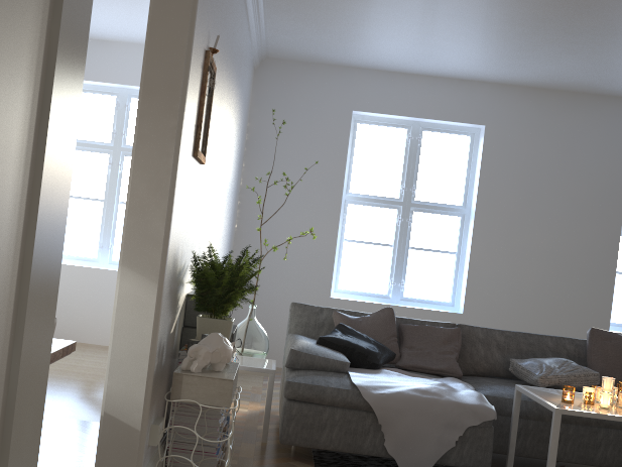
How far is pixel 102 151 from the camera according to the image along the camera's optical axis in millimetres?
8329

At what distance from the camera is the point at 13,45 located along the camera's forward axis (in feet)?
2.94

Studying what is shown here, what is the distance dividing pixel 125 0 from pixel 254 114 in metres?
1.89

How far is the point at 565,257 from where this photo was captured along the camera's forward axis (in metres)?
8.24

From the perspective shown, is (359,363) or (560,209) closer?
(359,363)

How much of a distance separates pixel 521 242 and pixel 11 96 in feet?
25.1

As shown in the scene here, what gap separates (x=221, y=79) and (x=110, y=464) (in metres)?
2.33

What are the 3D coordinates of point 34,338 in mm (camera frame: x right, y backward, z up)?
(-338, -1072, -128)

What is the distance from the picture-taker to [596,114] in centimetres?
827

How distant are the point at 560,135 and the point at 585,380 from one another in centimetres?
337

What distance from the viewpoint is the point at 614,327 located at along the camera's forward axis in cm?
845

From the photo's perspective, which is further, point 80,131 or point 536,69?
point 80,131

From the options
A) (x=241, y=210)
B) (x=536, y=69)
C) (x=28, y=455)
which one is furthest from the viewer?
(x=241, y=210)

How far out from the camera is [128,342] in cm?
326

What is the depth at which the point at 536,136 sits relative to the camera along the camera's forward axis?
8242 mm

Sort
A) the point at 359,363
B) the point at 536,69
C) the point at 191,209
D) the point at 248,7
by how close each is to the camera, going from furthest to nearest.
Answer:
the point at 536,69
the point at 248,7
the point at 359,363
the point at 191,209

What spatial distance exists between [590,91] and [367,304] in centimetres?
273

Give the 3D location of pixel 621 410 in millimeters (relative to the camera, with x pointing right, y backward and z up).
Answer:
(1515, -4502, -865)

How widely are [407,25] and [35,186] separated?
5785 mm

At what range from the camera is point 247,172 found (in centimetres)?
815

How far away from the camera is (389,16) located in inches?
249

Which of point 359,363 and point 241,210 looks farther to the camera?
point 241,210

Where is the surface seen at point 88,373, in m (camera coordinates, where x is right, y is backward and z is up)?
(-1.64, -6.47, -1.03)
